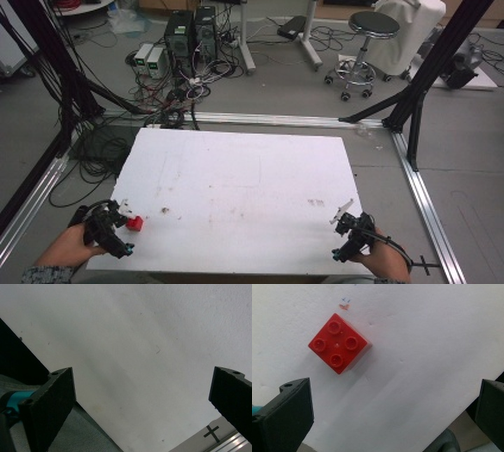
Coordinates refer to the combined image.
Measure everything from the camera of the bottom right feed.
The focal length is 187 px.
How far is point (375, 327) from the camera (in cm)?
15.6
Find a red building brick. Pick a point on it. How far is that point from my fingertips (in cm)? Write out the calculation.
Where the fingertips would meet: pixel (392, 387), depth: about 11.2 cm
Red building brick: pixel (339, 343), depth: about 12.8 cm
Ahead = object depth - fingertip depth = 12.8 - 11.2 = 1.6 cm
Right of the fingertips: about -3.5 cm
Down from the fingertips: about -3.0 cm
Distance = sqrt(ahead^2 + right^2 + down^2) = sqrt(1.6^2 + (-3.5)^2 + (-3.0)^2) = 4.9 cm
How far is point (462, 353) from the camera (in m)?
0.151
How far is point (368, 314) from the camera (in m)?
0.156
